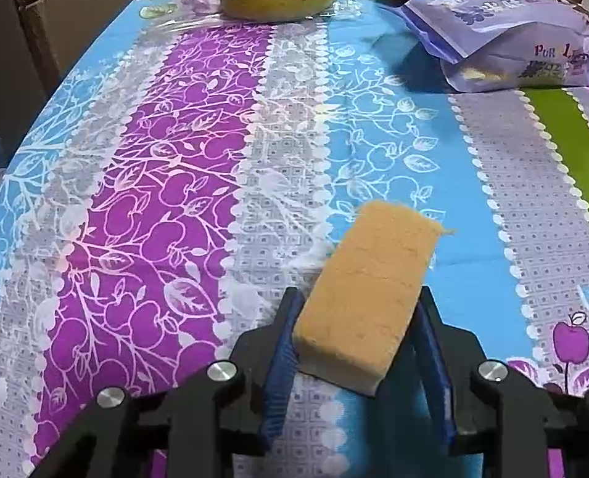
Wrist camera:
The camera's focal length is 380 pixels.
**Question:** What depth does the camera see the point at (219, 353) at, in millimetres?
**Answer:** About 123 millimetres.

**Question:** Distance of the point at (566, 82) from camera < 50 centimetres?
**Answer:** yes

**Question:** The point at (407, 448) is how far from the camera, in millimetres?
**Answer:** That's 102 millimetres.

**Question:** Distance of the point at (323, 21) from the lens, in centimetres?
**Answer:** That's 25.9 centimetres.

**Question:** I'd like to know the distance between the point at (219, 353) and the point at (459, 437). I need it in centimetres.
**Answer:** Best guess: 8.4 centimetres.

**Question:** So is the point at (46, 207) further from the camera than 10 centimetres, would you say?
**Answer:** yes

